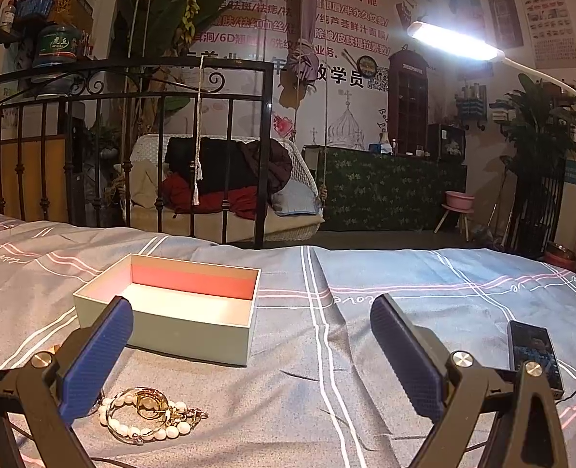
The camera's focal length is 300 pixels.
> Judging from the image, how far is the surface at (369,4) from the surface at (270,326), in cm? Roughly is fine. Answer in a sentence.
The surface at (270,326) lies at a distance from the surface at (369,4) of about 361 centimeters.
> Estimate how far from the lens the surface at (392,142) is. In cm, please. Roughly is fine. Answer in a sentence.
The depth of the surface at (392,142) is 295 centimeters.
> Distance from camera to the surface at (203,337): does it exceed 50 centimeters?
no
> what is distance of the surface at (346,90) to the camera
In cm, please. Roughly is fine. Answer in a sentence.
In camera coordinates, the surface at (346,90) has a depth of 275 centimeters.
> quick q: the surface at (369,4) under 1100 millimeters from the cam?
no
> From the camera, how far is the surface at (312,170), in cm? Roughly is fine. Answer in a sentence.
In this image, the depth of the surface at (312,170) is roughly 249 centimeters.
